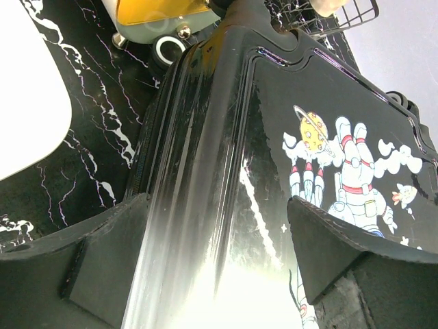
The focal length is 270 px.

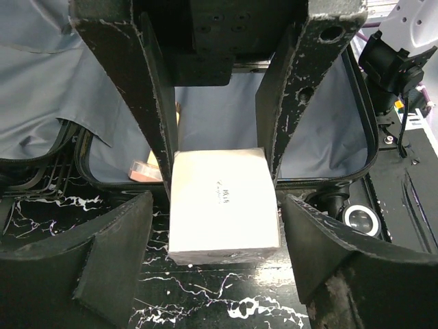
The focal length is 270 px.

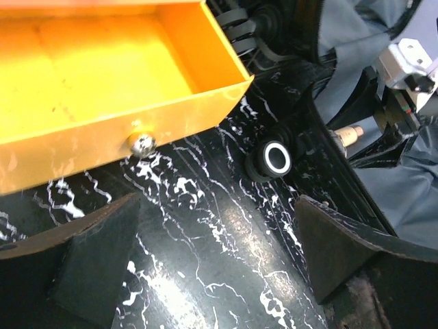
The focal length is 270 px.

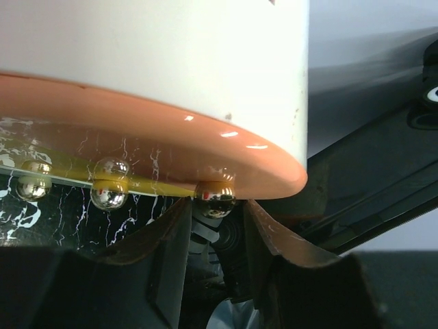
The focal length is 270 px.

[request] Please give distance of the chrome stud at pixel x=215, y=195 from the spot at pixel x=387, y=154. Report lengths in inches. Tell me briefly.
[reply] It's about 9.8 in.
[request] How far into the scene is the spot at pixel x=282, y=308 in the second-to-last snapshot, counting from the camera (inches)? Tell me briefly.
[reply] The depth is 14.3 in.
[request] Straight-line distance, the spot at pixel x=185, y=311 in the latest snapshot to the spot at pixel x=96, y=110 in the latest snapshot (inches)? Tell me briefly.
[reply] About 14.5 in apart.
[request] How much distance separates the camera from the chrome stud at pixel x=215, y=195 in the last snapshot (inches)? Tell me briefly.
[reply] It's roughly 5.3 in from the lens.
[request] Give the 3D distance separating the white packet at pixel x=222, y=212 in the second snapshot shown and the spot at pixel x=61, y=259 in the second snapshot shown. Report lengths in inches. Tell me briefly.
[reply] The distance is about 3.2 in.
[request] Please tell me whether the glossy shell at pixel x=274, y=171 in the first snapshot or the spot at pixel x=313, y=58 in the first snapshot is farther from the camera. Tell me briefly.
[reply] It's the spot at pixel x=313, y=58 in the first snapshot.
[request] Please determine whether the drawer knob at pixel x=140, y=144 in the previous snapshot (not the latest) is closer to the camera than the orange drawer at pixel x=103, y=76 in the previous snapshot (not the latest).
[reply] Yes.
